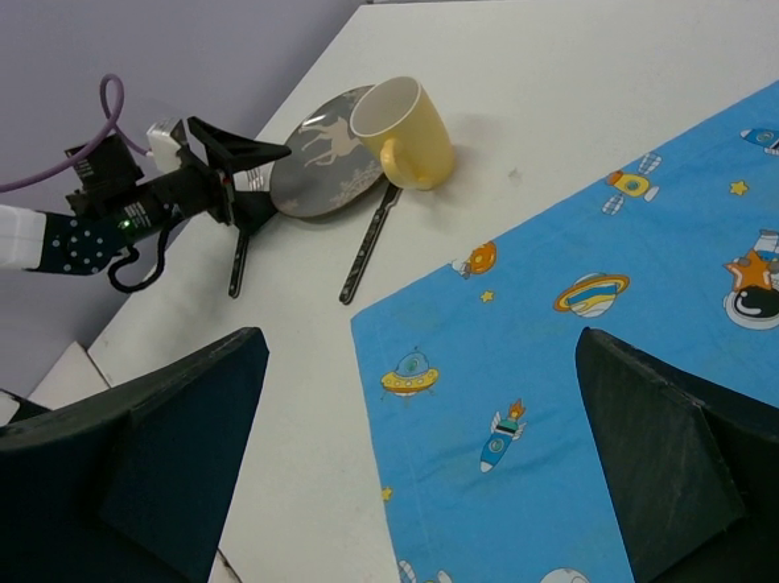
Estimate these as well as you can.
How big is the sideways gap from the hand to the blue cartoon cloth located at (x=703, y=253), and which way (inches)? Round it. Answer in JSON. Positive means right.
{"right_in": 8}
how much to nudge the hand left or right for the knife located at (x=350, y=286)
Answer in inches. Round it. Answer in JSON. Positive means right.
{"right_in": -3}
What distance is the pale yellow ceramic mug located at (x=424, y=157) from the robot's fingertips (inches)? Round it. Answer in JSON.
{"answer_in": 15}
